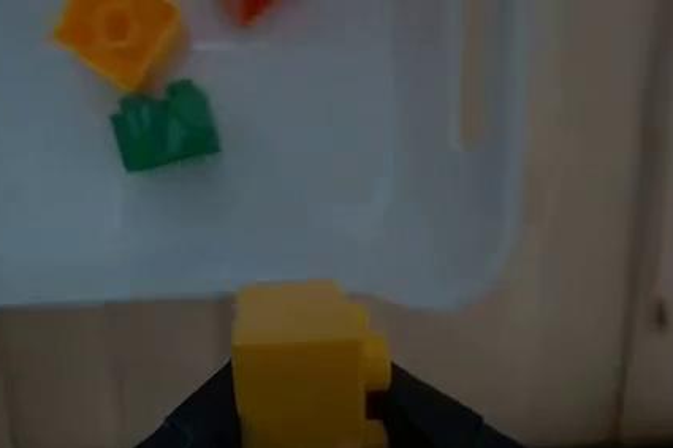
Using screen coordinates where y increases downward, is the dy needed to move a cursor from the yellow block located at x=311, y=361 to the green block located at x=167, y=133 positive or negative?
Negative.

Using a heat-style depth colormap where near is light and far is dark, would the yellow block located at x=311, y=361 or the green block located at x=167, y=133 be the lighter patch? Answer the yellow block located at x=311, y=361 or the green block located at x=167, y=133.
The yellow block.

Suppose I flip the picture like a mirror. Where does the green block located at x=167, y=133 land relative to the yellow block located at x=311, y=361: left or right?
Right.

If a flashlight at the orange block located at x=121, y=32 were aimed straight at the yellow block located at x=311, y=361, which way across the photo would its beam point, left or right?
Right.

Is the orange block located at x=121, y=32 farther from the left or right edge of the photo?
Right.

